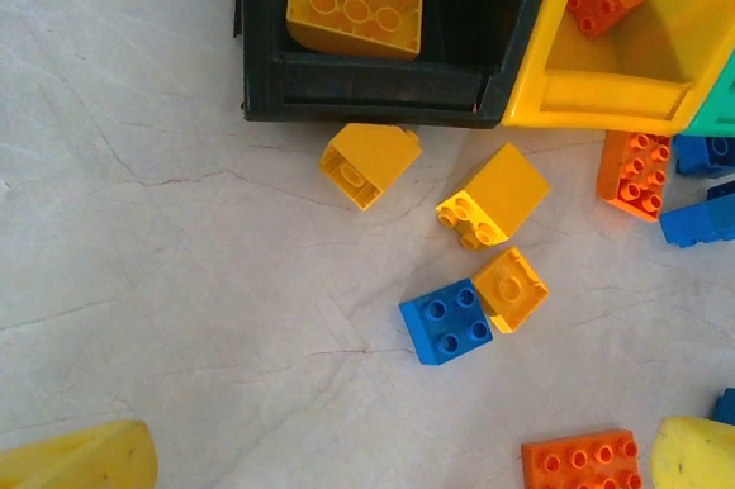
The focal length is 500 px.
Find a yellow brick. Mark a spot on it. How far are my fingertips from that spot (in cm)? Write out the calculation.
Where the fingertips would meet: pixel (402, 445), depth ≈ 9.3 cm
Yellow brick: pixel (497, 202), depth ≈ 23.1 cm
Forward = object depth - fingertip depth = 23.1 - 9.3 = 13.8 cm
Right of the fingertips ≈ 4.5 cm
Down from the fingertips ≈ -6.1 cm
Total distance = √(forward² + right² + down²) = √(13.8² + 4.5² + (-6.1)²) = 15.7 cm
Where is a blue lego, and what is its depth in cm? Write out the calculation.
Pixel: (446, 319)
Edge pixels: (412, 337), (481, 310)
Apparent size = √((481 - 412)² + (337 - 310)²) = 74 px
Physical size ≈ 3.5 cm
Depth = focal length · physical size / apparent size = 500 · 3.5 / 74 = 23.6 cm
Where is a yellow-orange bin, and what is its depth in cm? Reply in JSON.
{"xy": [691, 1], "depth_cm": 26.2}
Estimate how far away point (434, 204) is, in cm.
25.5
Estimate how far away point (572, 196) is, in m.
0.286
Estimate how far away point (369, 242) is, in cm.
24.0
